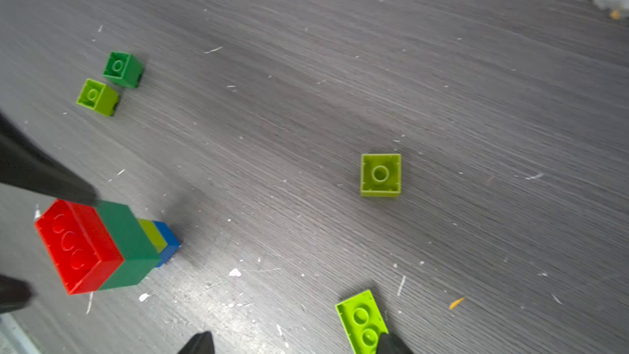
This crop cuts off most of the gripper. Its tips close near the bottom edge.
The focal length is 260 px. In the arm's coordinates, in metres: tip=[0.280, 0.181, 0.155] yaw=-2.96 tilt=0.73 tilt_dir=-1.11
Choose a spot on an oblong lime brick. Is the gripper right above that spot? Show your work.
Oblong lime brick: at (360, 325)
Going straight down, the gripper lands at: (341, 297)
Error right in the picture ≈ 0.016 m
Error up in the picture ≈ -0.018 m
Picture right, in the arm's axes = (cos(yaw), sin(yaw)) = (cos(-2.96), sin(-2.96)) = (-0.984, -0.181)
Picture up, in the arm's axes = (-sin(yaw), cos(yaw)) = (0.181, -0.984)
Move = error right · picture right + error up · picture up = 0.016 · (-0.984, -0.181) + (-0.018) · (0.181, -0.984) = (-0.019, 0.015) m
New position = tip + move = (0.280, 0.181) + (-0.019, 0.015) = (0.261, 0.196) m
Distance to move = √((-0.019)² + 0.015²) = 0.024 m
Lined up (within 0.02 m)? 0.024 ≥ 0.02, so no
